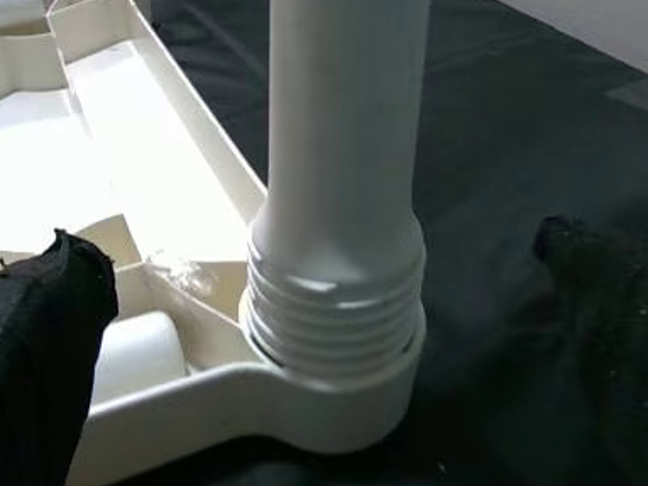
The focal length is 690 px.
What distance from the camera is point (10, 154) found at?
32.8cm

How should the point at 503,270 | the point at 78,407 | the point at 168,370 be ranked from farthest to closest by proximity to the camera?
1. the point at 503,270
2. the point at 168,370
3. the point at 78,407

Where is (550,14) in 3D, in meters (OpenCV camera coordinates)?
(0.163, -0.164, 0.494)

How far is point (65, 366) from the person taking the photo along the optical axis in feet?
0.269

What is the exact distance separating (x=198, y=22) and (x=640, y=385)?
1.411 ft

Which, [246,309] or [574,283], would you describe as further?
[246,309]

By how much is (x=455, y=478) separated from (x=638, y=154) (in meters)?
0.205

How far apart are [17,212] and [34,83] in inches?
4.63

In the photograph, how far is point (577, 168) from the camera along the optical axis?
0.329m

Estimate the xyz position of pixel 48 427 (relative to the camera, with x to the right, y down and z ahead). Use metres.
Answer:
(-0.031, 0.021, 0.076)

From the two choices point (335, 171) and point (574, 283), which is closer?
point (574, 283)

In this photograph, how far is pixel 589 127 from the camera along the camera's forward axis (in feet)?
1.176

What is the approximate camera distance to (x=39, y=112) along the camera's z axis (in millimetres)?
360

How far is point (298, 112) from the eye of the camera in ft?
0.508

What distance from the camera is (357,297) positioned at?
0.583 feet

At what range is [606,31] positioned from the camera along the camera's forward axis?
462mm

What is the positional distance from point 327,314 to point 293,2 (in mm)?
79

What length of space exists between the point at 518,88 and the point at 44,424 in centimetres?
36.2

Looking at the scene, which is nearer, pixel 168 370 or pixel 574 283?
pixel 574 283

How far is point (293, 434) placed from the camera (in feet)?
0.683

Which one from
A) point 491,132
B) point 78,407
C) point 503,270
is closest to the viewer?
point 78,407

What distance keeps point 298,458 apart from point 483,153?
18.8 centimetres

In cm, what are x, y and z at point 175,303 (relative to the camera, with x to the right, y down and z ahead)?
(-4.8, 1.9, 22.0)
